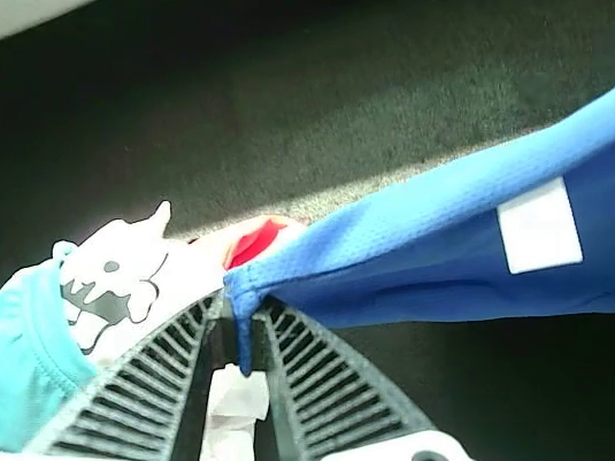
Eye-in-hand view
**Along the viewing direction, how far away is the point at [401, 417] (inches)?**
4

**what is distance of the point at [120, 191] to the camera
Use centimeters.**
44

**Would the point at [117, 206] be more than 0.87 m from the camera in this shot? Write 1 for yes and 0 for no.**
0

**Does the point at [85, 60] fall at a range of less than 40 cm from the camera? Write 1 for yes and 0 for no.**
0

